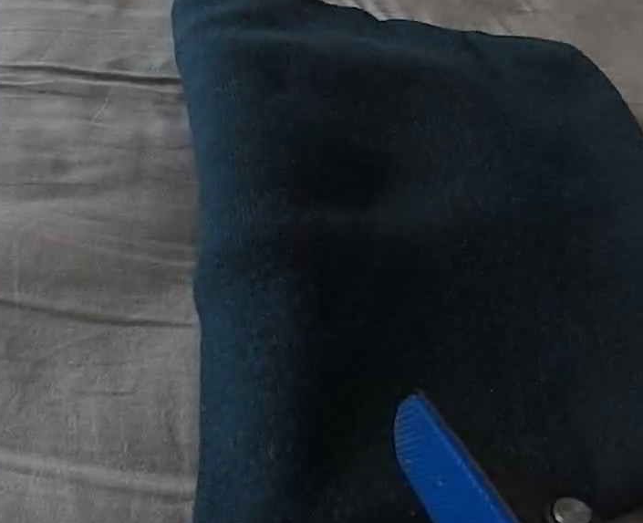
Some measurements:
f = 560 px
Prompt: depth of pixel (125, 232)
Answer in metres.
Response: Approximately 0.202 m

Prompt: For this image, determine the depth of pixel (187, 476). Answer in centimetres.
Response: Approximately 15.9 cm

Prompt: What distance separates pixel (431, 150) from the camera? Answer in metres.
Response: Approximately 0.213 m

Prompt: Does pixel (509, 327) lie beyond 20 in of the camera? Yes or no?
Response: No

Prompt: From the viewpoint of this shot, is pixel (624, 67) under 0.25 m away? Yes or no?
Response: No

